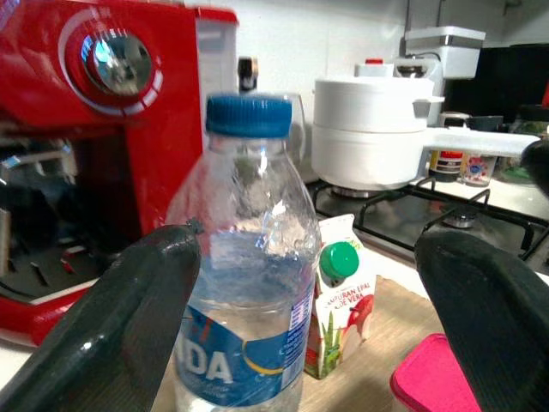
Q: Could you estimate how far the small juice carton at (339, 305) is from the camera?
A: 0.266 metres
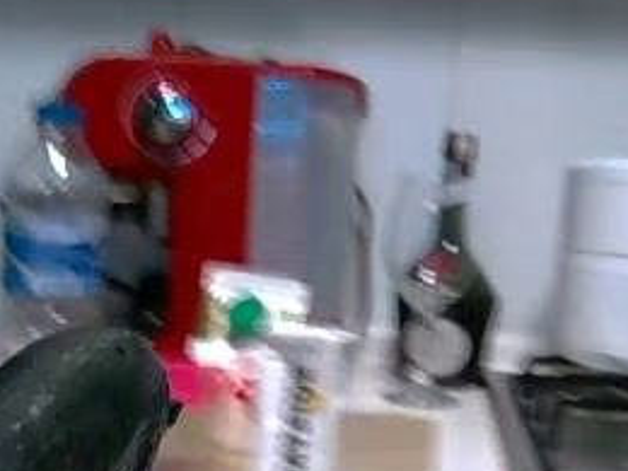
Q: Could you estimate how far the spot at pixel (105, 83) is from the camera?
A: 0.804 metres
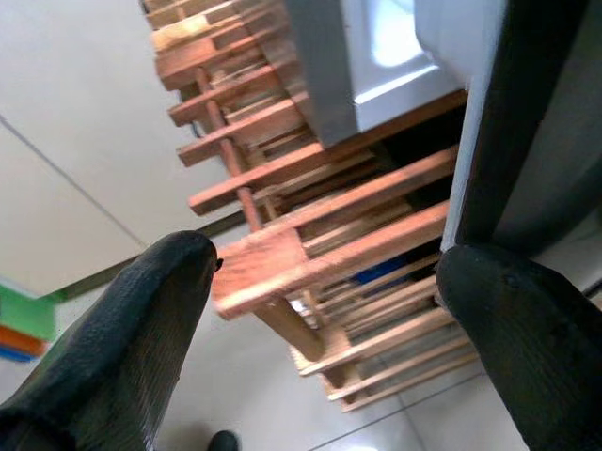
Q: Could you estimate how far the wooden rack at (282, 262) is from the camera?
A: 0.189 metres
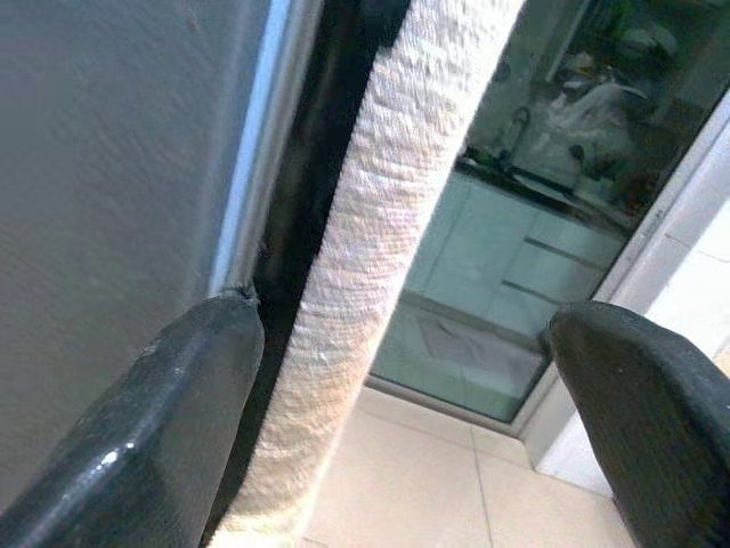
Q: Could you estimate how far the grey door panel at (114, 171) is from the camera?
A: 0.090 metres
